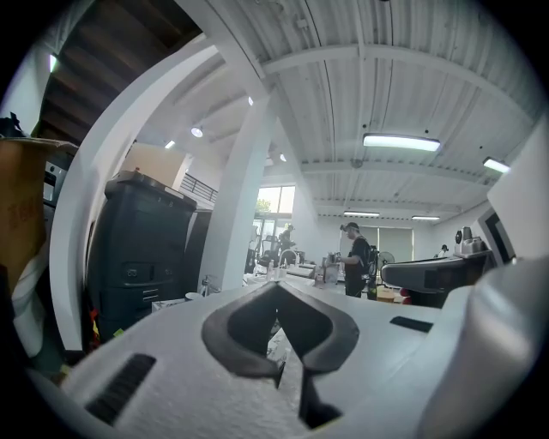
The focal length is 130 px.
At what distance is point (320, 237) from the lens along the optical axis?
5.175 metres

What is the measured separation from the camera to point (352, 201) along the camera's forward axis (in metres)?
3.745

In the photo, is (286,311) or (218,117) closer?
(286,311)

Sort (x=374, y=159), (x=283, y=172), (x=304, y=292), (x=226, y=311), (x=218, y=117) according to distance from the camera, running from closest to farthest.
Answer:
(x=226, y=311) → (x=304, y=292) → (x=374, y=159) → (x=218, y=117) → (x=283, y=172)

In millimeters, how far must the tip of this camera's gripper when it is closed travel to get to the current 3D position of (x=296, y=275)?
2088

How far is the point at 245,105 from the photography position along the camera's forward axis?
3.048 meters

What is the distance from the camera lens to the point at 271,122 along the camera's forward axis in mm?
1130

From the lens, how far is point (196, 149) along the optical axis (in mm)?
4910

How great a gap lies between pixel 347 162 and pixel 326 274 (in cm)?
394.5

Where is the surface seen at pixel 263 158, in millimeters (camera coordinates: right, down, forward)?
(-89, -525, 1057)

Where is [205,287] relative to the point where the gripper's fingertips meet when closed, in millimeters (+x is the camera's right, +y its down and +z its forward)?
(-319, 259, 401)

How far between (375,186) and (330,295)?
3.777 m

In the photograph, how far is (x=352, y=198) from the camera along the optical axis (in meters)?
3.678

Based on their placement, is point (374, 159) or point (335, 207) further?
point (335, 207)

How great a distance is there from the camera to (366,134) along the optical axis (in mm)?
1264

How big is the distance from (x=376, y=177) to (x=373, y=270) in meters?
2.133

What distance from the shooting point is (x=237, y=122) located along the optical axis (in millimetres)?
3764

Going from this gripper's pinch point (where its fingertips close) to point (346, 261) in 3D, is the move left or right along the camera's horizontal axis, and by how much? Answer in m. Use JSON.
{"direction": "right", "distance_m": 0.970}

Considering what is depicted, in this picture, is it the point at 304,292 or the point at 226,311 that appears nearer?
the point at 226,311

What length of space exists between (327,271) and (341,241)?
1.334m

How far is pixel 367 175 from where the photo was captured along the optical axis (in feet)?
8.020

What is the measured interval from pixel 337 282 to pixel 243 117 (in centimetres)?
692.7

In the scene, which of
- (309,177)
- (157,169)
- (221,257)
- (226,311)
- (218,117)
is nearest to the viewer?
(226,311)

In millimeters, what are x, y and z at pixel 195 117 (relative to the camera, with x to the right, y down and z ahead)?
(-2898, -3756, 3606)

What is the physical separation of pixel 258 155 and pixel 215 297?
3.525ft

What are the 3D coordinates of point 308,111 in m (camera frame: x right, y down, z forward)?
(0.465, -1.460, 1.443)

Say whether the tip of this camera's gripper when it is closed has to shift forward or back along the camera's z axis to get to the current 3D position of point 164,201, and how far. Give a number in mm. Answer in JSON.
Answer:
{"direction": "forward", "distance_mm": 496}
